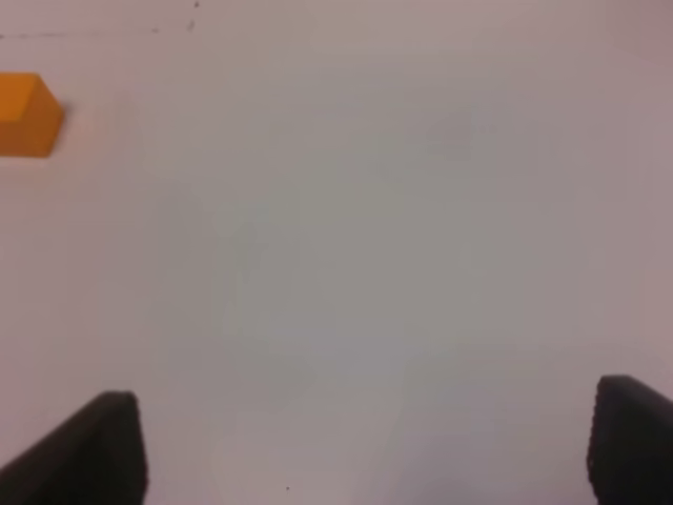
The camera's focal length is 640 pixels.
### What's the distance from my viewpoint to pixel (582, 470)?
31.6 cm

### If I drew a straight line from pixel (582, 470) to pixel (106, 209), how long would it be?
31.1 cm

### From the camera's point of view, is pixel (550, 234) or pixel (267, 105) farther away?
pixel (267, 105)

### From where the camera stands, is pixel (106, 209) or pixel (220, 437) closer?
pixel (220, 437)

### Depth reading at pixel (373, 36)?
46.6 cm

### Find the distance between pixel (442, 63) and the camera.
45.0 cm

